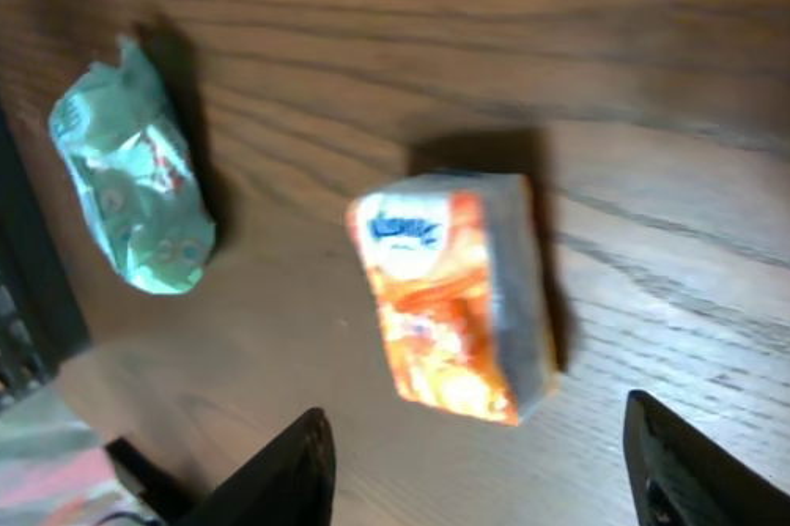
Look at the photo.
Measure the sideways offset of the orange packet from the jaws. Measure in centimetres.
Answer: 0.5 cm to the left
Tell me the along-axis distance from the gripper's tips to the orange packet.
Options: 5.4 cm | 9.3 cm
Answer: 5.4 cm
